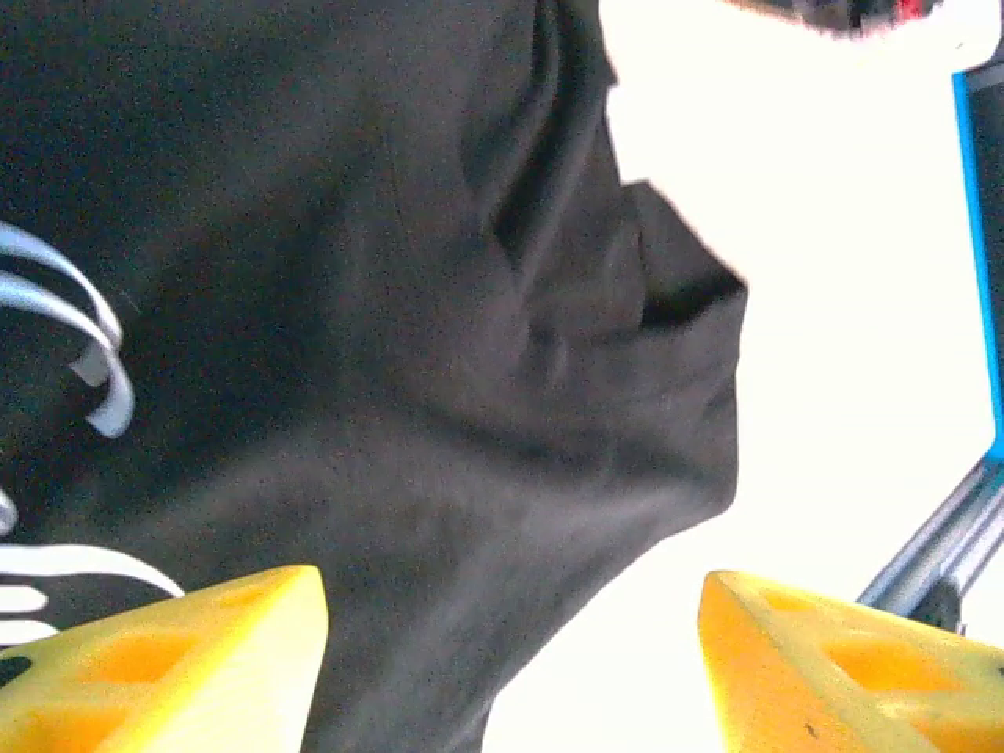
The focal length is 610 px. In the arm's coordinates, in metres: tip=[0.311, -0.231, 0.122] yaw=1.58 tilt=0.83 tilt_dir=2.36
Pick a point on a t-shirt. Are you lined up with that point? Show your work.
T-shirt: at (427, 353)
Where the gripper would land if lowered straight down: (306, 520)
Error right in the image ≈ 0.034 m
Error up in the image ≈ 0.048 m
Image right, in the arm's axes = (cos(yaw), sin(yaw)) = (cos(1.58), sin(1.58)) = (-0.009, 1.000)
Image up, in the arm's axes = (-sin(yaw), cos(yaw)) = (-1.000, -0.009)
Move = error right × image right + error up × image up = 0.034 × (-0.009, 1.000) + 0.048 × (-1.000, -0.009) = (-0.048, 0.034) m
Goal = tip + move = (0.311, -0.231) + (-0.048, 0.034) = (0.263, -0.197) m
Length of the move = √((-0.048)² + 0.034²) = 0.059 m
Lined up (within 0.02 m)? 0.059 ≥ 0.02, so no
